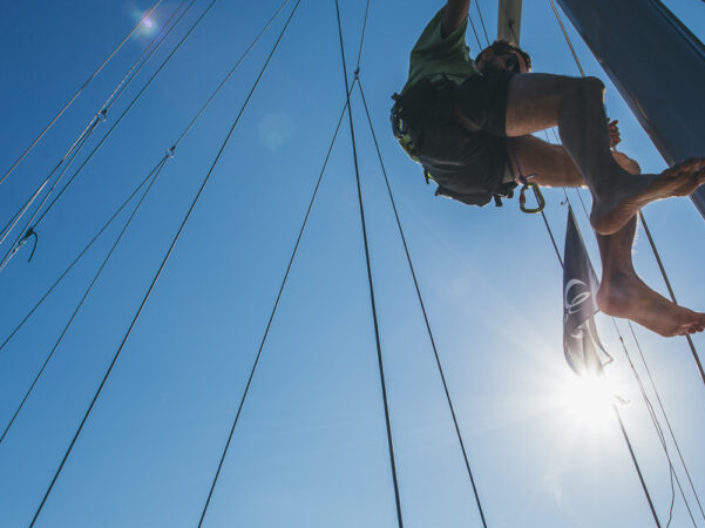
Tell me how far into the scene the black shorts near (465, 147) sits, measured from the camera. 61.2 inches
